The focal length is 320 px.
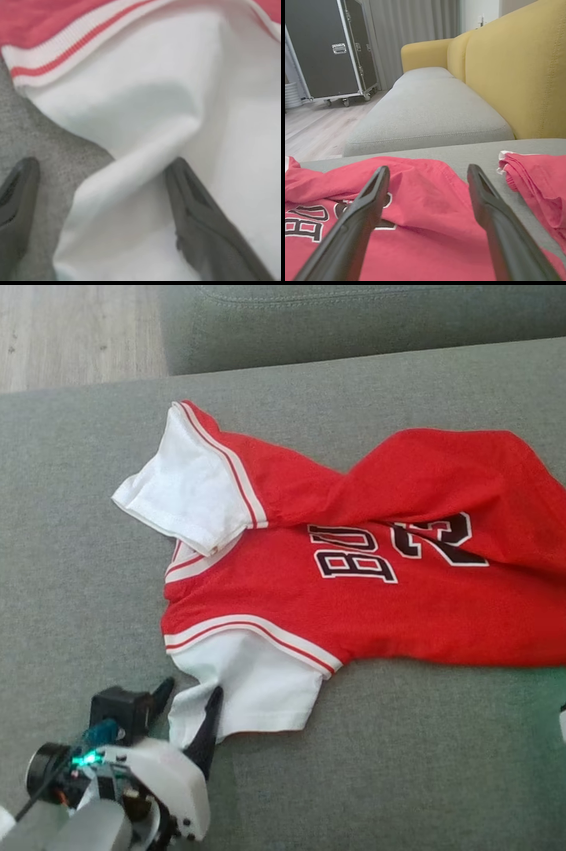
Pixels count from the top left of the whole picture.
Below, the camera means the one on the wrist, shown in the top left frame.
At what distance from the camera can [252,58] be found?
0.13 m

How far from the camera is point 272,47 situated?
129 mm

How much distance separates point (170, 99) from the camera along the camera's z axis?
100 millimetres

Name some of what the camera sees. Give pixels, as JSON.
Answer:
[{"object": "sleeve", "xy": [238, 153]}]

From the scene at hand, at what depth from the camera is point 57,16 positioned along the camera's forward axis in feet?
0.37

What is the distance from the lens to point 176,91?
0.10m

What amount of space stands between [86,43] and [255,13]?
0.07 meters

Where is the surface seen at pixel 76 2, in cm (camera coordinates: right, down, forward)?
(-2.4, -5.1, 11.7)

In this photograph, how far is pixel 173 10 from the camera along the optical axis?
0.12 metres

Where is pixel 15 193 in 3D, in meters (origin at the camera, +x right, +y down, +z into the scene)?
(-0.033, 0.014, 0.081)

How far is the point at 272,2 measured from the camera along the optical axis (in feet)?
0.49

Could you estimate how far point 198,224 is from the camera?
0.263 feet
